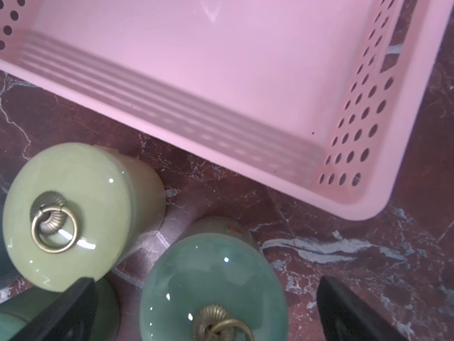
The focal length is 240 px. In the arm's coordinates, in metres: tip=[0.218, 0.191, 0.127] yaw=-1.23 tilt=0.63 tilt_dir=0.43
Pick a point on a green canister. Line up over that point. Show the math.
Green canister: pixel (214, 296)
Where the gripper would land: (211, 267)
Error right in the picture ≈ 0.002 m
Error up in the picture ≈ -0.012 m
Picture right, in the arm's axes = (cos(yaw), sin(yaw)) = (cos(-1.23), sin(-1.23)) = (0.334, -0.942)
Picture up, in the arm's axes = (-sin(yaw), cos(yaw)) = (0.942, 0.334)
Move = error right × picture right + error up × picture up = 0.002 × (0.334, -0.942) + (-0.012) × (0.942, 0.334) = (-0.011, -0.006) m
New position = tip + move = (0.218, 0.191) + (-0.011, -0.006) = (0.207, 0.185) m
Distance to move = √((-0.011)² + (-0.006)²) = 0.013 m
Lined up already (within 0.02 m)? 0.013 < 0.02, so yes
